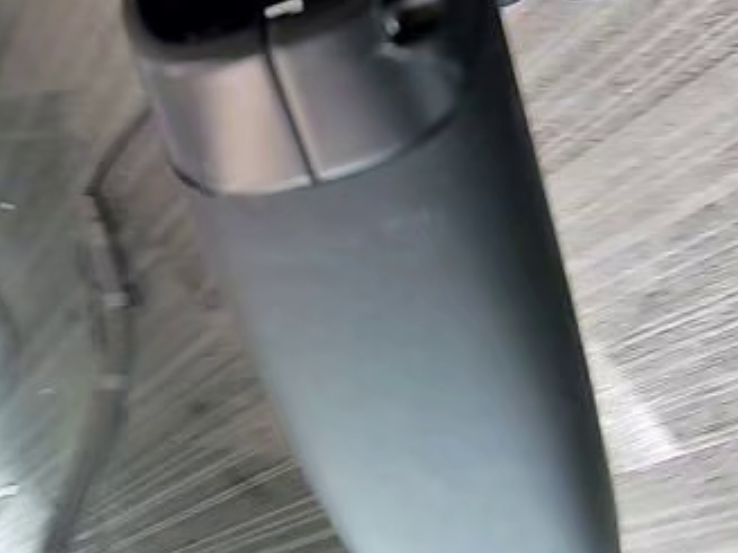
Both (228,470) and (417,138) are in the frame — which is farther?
(228,470)

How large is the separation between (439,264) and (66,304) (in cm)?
91.8

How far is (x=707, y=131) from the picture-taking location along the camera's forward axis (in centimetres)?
50.4

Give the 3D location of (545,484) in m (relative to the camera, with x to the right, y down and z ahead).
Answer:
(0.016, 0.019, 0.067)

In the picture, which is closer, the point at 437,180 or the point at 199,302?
the point at 437,180

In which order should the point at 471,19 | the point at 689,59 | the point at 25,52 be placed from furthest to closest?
the point at 25,52 > the point at 689,59 > the point at 471,19

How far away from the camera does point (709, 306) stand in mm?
568

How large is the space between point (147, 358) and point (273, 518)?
10.11 inches

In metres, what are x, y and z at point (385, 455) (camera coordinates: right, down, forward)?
(0.001, 0.016, 0.064)

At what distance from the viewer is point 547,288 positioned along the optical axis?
60 millimetres

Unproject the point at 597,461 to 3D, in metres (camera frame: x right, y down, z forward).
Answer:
(0.022, 0.018, 0.071)

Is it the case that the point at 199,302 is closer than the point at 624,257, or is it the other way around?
the point at 624,257

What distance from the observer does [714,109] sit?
0.495 metres

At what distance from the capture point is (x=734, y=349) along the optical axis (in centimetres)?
57.8

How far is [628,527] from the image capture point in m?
0.685

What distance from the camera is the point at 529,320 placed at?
5.9 cm

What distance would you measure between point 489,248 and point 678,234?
54.2cm

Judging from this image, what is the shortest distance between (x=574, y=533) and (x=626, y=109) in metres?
0.497

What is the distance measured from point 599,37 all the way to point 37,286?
29.52 inches

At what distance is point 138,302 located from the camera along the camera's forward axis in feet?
2.731

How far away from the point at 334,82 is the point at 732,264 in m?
0.568

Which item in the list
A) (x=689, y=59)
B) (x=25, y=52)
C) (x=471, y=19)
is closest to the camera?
(x=471, y=19)

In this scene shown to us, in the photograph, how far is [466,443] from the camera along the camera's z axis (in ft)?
0.208
